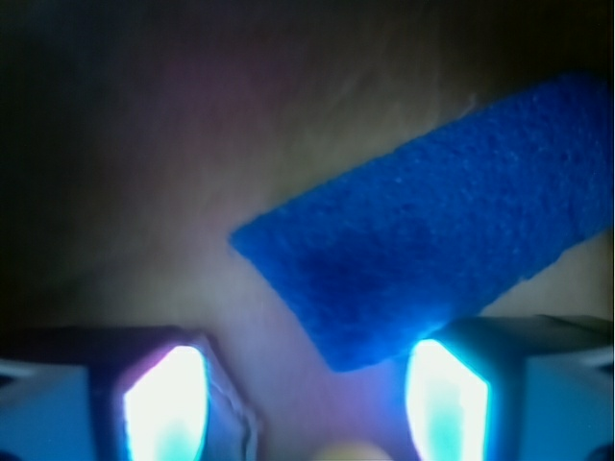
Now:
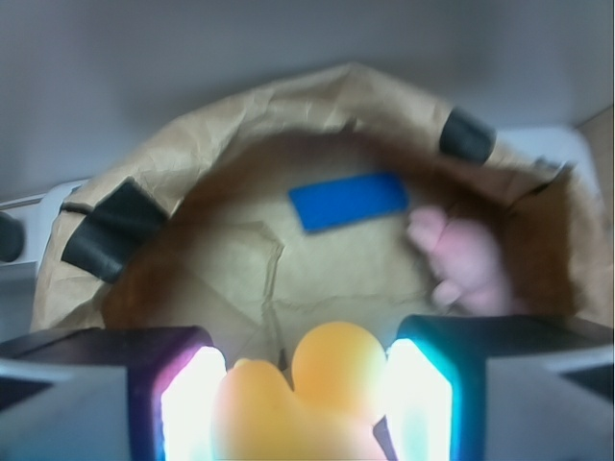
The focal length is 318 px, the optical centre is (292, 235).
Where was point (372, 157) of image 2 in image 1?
[491, 46]
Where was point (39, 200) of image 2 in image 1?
out of view
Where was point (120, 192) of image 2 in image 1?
out of view
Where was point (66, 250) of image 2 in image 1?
out of view
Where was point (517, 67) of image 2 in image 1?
out of view
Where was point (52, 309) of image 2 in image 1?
out of view
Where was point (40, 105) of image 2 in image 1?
out of view
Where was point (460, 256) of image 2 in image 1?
out of view
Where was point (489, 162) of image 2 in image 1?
out of view
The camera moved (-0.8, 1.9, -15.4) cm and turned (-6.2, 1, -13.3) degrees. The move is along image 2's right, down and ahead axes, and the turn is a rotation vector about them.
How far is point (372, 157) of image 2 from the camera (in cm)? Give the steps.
Same point in image 1: (491, 46)
Lens distortion: too large to triangulate
Depth by eye ≈ 20.7 cm
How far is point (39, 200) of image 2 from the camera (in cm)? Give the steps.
Same point in image 1: out of view, so can't triangulate
Depth by eye ≈ 25.0 cm
